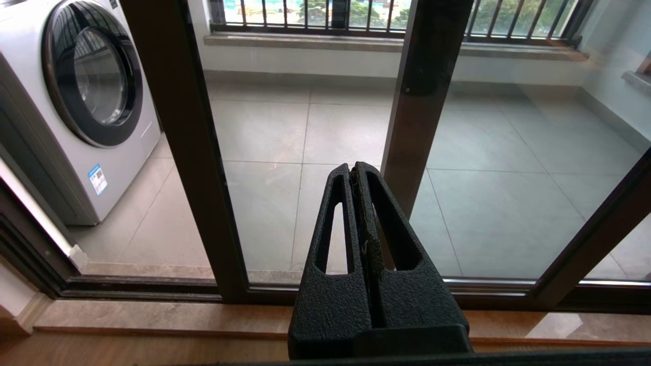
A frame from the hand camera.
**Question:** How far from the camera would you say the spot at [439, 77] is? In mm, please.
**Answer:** Around 504 mm.

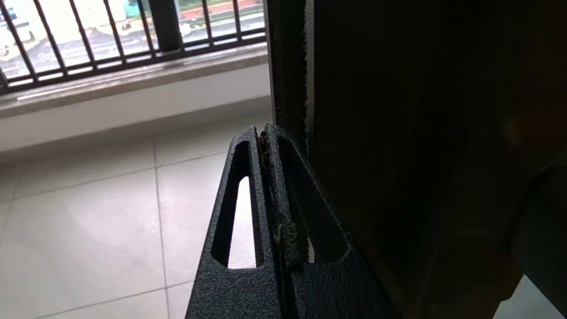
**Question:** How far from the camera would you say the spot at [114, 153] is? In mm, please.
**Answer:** Around 1968 mm.

